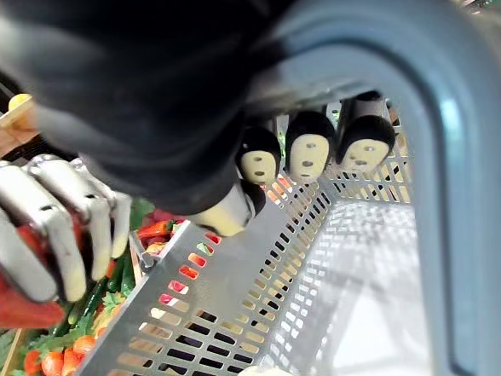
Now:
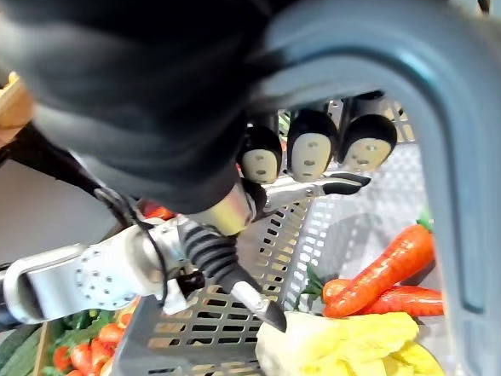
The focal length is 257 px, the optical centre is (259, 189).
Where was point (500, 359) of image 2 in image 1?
out of view
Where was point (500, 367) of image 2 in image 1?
out of view
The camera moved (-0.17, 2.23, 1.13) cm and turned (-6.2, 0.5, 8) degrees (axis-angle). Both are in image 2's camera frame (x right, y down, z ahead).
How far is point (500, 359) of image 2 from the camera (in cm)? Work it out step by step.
Match in image 1: out of view, so can't triangulate
Estimated depth: about 7.4 cm
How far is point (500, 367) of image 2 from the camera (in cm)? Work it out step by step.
Match in image 1: out of view, so can't triangulate
Estimated depth: about 7.5 cm
